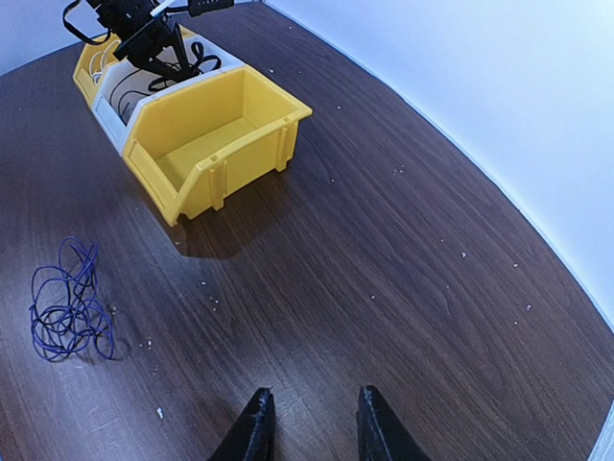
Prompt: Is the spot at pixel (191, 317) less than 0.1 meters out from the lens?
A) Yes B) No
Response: B

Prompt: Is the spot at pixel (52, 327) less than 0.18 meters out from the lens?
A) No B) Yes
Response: A

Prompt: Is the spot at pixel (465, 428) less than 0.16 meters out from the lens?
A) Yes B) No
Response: B

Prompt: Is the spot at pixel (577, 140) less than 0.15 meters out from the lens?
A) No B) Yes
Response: A

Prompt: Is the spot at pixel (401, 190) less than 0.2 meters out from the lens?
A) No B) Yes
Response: A

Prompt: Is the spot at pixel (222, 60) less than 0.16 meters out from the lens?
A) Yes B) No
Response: B

